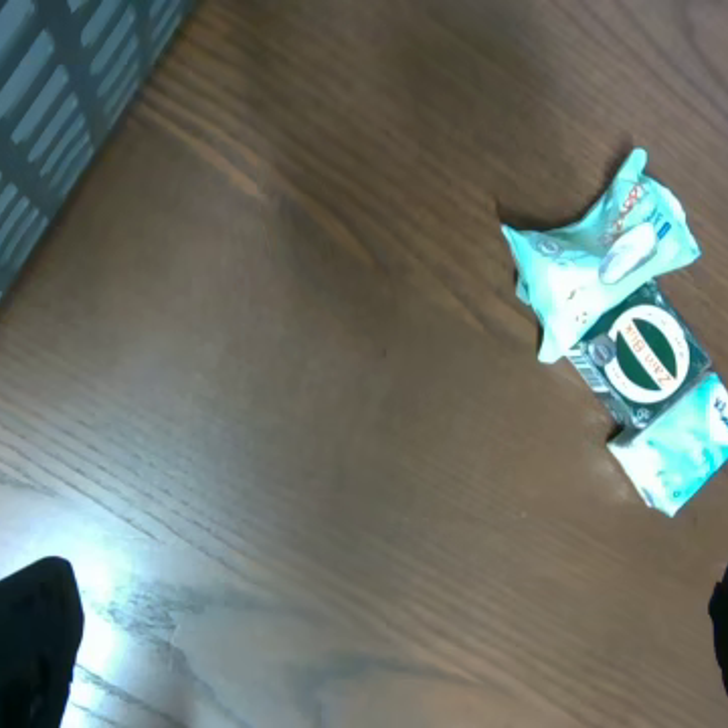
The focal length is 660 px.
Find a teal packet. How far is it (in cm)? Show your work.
Location: (585, 261)
Endpoints: (520, 298), (681, 204)
Size in pixels = √((681 - 520)² + (298 - 204)²) = 186 px
True size ≈ 10.8 cm
Depth = focal length × true size / size in pixels = 660 × 10.8 / 186 = 38.3 cm
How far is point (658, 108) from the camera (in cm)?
40.6
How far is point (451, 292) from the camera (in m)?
0.373
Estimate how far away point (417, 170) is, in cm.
36.8
